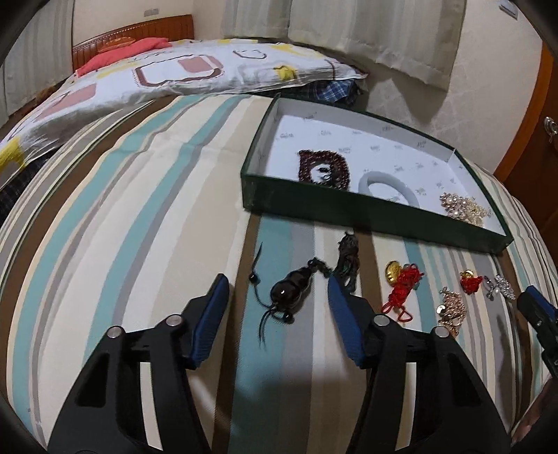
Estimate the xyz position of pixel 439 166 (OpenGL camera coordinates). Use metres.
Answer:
(0.275, 0.101, -0.280)

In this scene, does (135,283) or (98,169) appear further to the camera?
(98,169)

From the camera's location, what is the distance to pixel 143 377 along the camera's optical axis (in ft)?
0.256

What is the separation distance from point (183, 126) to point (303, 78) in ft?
1.876

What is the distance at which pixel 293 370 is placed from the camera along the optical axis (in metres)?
0.096

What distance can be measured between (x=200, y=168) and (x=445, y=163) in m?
0.397

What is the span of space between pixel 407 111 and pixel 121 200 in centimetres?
102.4

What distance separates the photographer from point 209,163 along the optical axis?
19.7 cm

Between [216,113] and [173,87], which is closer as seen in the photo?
[216,113]

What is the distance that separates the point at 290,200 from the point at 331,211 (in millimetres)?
32

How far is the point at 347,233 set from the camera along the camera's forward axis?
6.30 inches

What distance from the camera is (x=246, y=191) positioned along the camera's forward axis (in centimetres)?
14.8

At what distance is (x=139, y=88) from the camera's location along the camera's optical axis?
353 millimetres

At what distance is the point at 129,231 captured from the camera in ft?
0.449

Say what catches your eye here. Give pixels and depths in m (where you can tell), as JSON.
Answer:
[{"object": "patterned quilt", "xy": [157, 73], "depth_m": 0.401}, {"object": "green tray", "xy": [314, 204], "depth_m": 0.150}, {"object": "red knot charm", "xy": [401, 285], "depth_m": 0.128}, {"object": "dark red bead bracelet", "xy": [323, 169]}, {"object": "white bangle", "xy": [387, 182]}]

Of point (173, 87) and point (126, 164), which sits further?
point (173, 87)

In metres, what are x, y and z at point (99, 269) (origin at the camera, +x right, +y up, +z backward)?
(-0.130, -0.032, -0.112)

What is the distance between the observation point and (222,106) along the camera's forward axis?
0.980 ft
